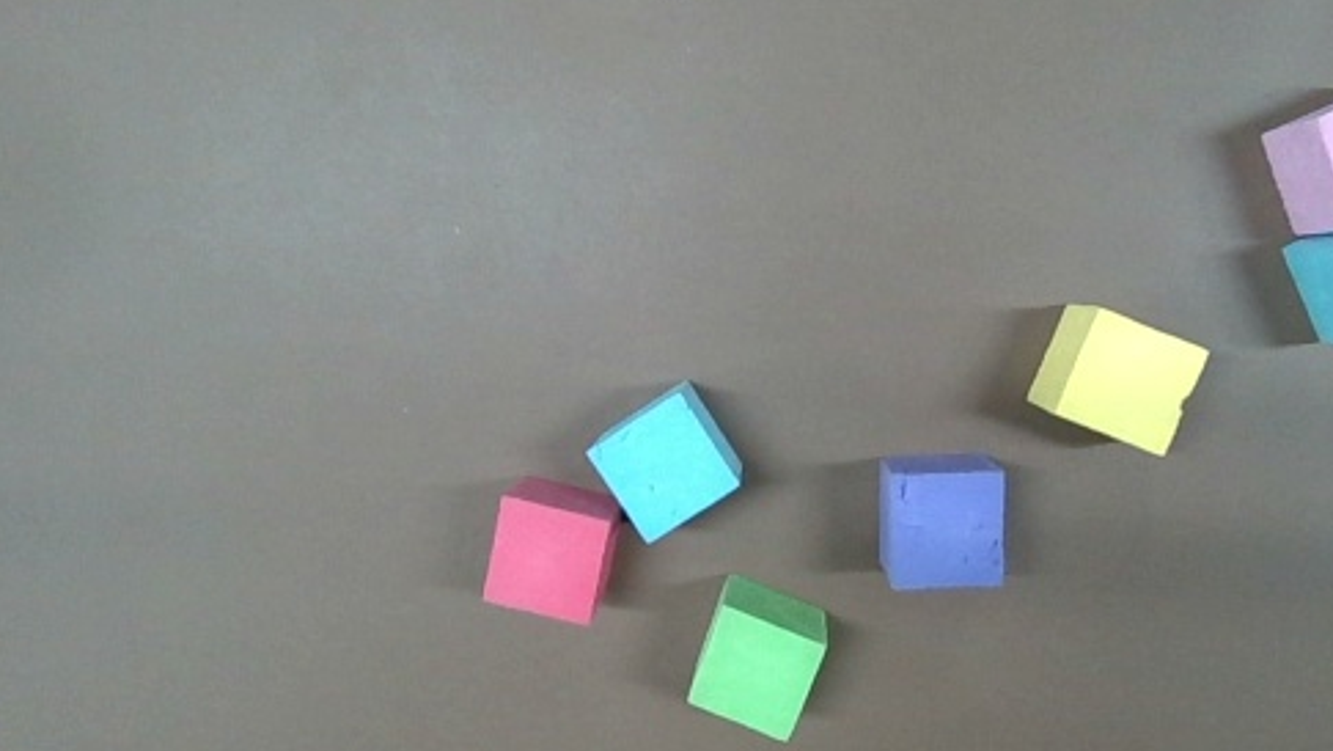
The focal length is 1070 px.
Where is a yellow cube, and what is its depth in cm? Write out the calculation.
Pixel: (1117, 378)
Edge pixels: (1051, 350), (1184, 403)
Size in the image = √((1184 − 1051)² + (403 − 350)²) = 143 px
True size ≈ 7.2 cm
Depth = focal length × true size / size in the image = 1070 × 7.2 / 143 = 53.9 cm
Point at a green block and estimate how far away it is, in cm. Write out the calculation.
Pixel: (765, 647)
Edge pixels: (734, 719), (784, 594)
Size in the image = √((784 − 734)² + (719 − 594)²) = 135 px
True size ≈ 7.6 cm
Depth = focal length × true size / size in the image = 1070 × 7.6 / 135 = 60.2 cm
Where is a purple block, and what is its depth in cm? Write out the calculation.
Pixel: (941, 502)
Edge pixels: (880, 522), (1004, 522)
Size in the image = 1004 − 880 = 124 px
True size ≈ 6.4 cm
Depth = focal length × true size / size in the image = 1070 × 6.4 / 124 = 55.2 cm
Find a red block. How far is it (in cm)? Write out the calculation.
Pixel: (551, 565)
Edge pixels: (495, 536), (611, 562)
Size in the image = √((611 − 495)² + (562 − 536)²) = 119 px
True size ≈ 6.3 cm
Depth = focal length × true size / size in the image = 1070 × 6.3 / 119 = 56.6 cm
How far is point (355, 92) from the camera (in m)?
0.592
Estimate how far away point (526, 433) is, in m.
0.617
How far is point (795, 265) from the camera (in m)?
0.600
